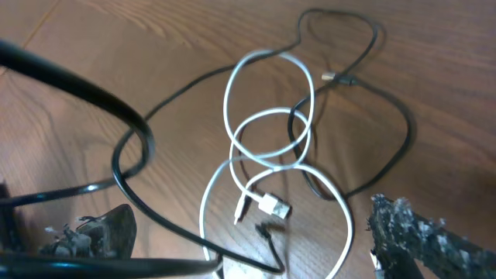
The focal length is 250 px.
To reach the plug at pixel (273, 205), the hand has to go right.
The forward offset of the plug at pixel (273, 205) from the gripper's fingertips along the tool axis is 4.5 inches.
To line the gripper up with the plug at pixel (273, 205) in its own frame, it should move 1.0 inches to the right and 3.3 inches down.
